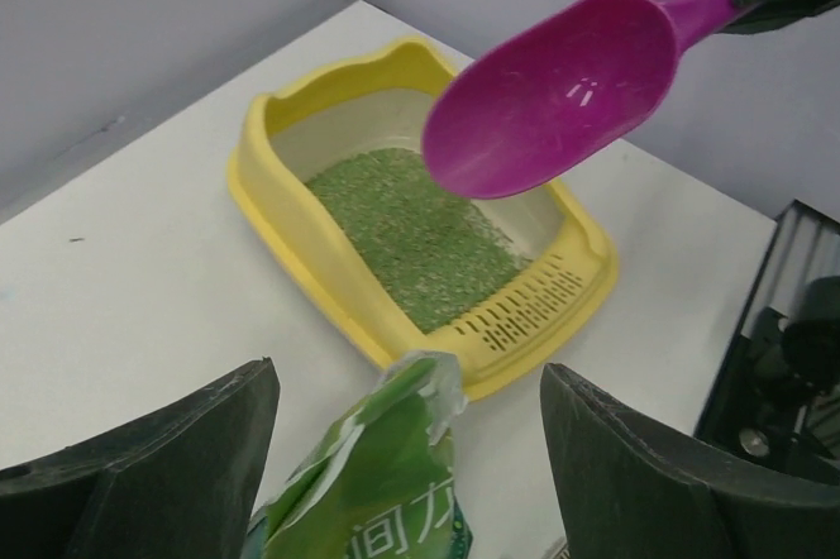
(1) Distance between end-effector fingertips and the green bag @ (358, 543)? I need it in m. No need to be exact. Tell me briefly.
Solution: Around 0.19 meters to the green bag @ (358, 543).
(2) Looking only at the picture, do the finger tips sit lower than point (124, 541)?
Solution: No.
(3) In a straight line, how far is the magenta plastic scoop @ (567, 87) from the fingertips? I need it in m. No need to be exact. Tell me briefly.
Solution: 0.15 meters, roughly.
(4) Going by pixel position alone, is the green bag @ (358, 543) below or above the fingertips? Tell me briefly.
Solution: The green bag @ (358, 543) appears below the fingertips in the picture.
